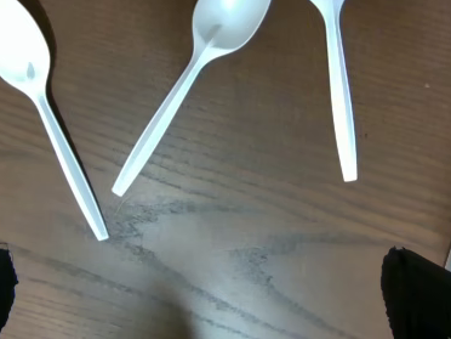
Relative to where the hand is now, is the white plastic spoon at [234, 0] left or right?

Right.

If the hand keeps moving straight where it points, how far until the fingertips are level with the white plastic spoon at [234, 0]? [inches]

About 6.3 inches.

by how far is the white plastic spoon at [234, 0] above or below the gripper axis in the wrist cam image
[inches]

Up 1.6 inches.

